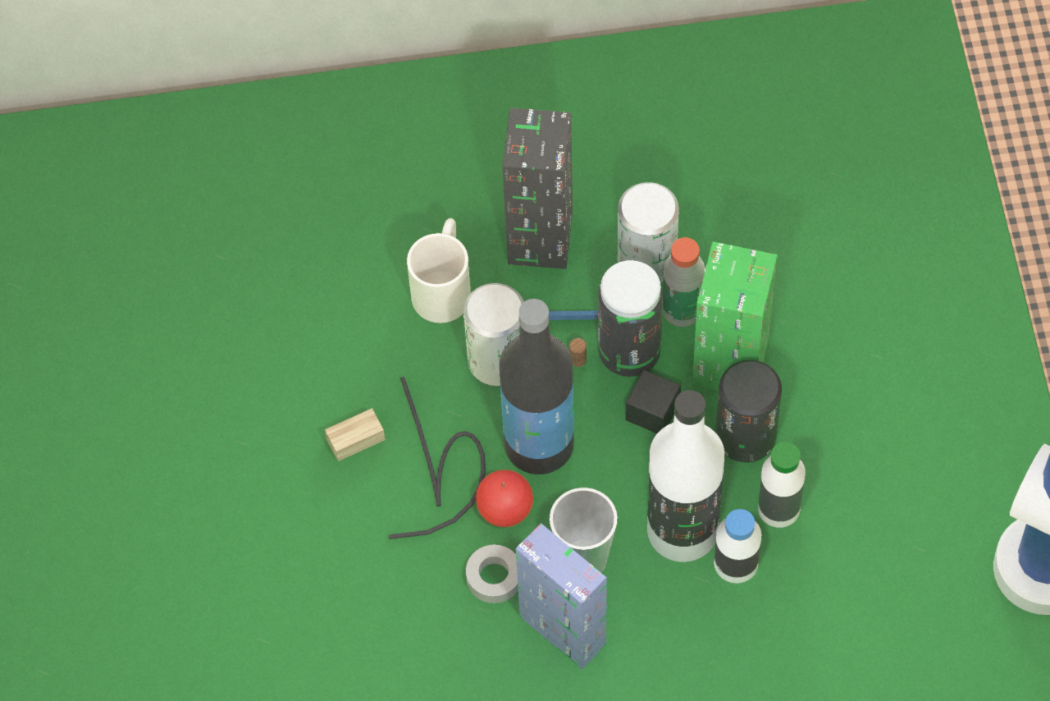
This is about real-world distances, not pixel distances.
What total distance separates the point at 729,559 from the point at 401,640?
35.6cm

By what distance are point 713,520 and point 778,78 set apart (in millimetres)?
605

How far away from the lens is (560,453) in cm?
323.2

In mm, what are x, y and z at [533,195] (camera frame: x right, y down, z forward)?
(9, -166, 3238)

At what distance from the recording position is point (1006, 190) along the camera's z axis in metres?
4.351

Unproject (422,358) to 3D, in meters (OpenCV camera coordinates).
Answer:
(-0.113, 0.009, 3.328)

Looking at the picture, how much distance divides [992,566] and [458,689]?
58.1 centimetres

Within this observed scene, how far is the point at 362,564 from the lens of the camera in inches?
126.61

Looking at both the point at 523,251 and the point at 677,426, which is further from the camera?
the point at 523,251

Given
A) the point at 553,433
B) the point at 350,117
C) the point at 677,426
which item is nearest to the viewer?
the point at 677,426

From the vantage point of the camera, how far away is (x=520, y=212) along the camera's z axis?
128.84 inches

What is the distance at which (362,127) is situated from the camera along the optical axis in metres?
3.468

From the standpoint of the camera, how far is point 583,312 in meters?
3.339

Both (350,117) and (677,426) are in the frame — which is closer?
(677,426)

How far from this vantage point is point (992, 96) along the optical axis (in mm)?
4425

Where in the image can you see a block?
[354, 434]

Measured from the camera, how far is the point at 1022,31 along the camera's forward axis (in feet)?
14.685

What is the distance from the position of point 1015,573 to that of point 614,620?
1.385ft
